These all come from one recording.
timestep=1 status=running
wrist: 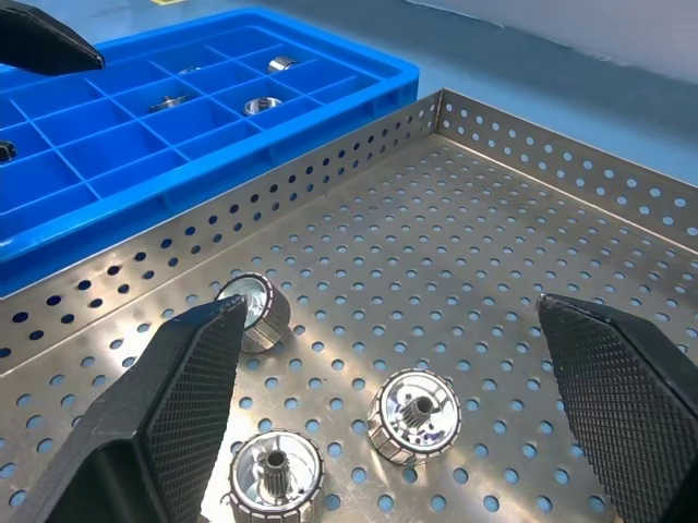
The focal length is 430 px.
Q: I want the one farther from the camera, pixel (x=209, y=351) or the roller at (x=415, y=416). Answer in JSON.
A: {"value": "roller at (x=415, y=416)"}
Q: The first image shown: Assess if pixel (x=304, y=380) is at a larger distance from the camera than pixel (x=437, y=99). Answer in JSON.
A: {"value": false}
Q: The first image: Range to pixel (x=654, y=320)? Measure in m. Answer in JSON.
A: {"value_m": 0.264}
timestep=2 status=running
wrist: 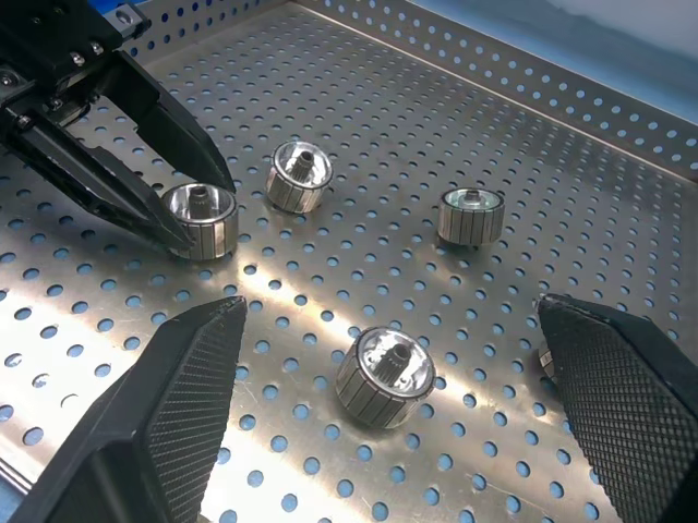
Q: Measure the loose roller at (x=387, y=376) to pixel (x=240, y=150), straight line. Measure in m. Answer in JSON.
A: {"value_m": 0.185}
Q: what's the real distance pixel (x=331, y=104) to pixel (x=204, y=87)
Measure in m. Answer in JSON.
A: {"value_m": 0.098}
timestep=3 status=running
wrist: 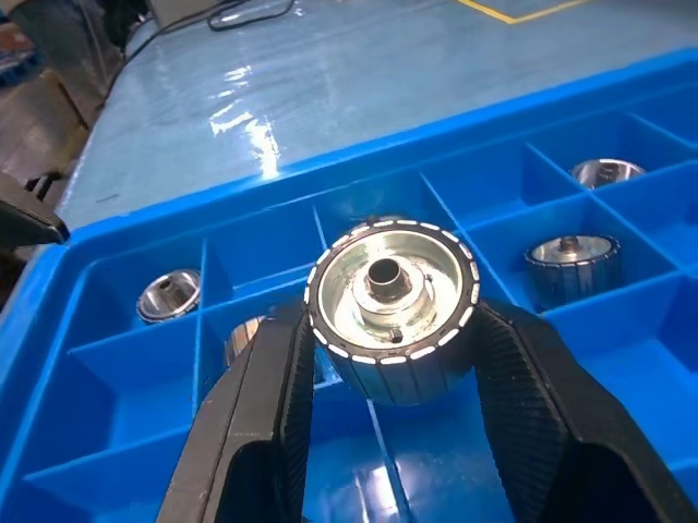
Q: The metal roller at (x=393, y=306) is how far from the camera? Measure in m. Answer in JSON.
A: {"value_m": 0.086}
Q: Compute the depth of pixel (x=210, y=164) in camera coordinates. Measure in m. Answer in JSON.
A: {"value_m": 0.351}
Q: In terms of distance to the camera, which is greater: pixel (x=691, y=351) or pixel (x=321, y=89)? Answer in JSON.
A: {"value": "pixel (x=321, y=89)"}
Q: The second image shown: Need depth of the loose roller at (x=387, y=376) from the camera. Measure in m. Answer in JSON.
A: {"value_m": 0.172}
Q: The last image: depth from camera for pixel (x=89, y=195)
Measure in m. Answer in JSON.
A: {"value_m": 0.357}
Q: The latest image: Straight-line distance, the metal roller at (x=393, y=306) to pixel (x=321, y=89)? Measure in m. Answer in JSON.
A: {"value_m": 0.366}
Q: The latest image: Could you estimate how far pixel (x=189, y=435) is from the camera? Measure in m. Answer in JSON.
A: {"value_m": 0.060}
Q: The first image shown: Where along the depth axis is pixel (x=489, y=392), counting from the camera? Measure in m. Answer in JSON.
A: {"value_m": 0.227}
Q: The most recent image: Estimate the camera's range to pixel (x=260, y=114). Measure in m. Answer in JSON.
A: {"value_m": 0.398}
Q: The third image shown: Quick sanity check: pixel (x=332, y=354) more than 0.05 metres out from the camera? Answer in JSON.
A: {"value": true}
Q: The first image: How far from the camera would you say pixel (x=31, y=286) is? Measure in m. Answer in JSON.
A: {"value_m": 0.221}
